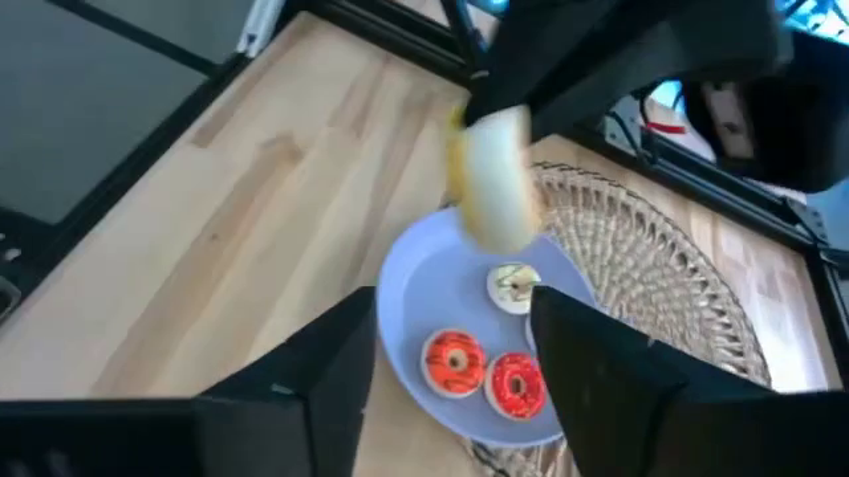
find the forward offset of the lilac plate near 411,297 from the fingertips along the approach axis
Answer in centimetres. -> 20.7
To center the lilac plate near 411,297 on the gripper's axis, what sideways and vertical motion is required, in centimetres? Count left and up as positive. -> (2.0, -10.9)
